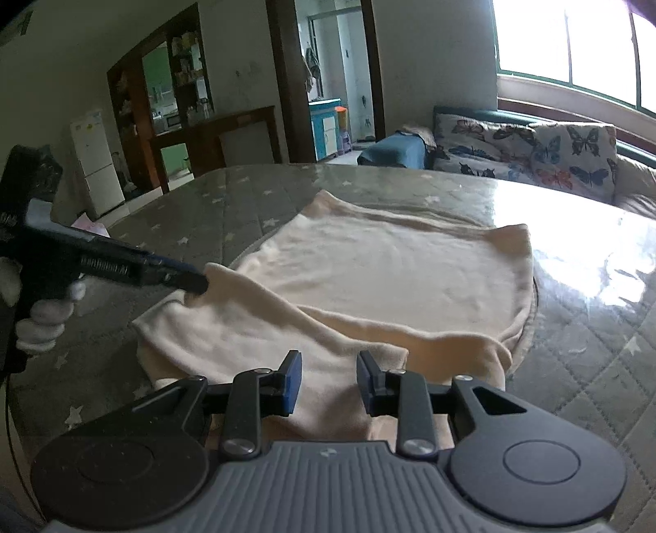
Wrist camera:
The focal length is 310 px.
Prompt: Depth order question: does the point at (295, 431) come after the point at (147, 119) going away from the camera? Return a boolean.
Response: False

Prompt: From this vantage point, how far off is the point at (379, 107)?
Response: Approx. 72.6 inches

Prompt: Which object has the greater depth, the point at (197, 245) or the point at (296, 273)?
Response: The point at (197, 245)

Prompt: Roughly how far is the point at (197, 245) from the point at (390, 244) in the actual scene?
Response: Approx. 9.8 inches

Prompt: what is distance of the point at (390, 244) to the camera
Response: Approx. 12.7 inches

